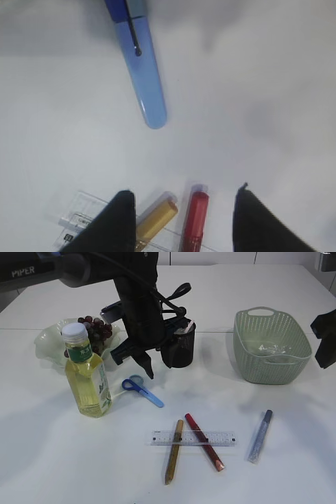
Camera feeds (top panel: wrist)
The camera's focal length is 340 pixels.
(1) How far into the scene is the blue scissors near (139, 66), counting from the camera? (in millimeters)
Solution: 201 millimeters.
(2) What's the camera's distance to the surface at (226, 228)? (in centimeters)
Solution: 25.8 centimeters.
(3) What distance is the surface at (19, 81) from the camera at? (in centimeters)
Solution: 20.0 centimeters.
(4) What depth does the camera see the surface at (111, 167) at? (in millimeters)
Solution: 227 millimeters.
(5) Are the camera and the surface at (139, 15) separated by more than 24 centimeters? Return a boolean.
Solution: False
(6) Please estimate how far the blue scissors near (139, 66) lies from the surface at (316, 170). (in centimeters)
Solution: 15.4 centimeters.
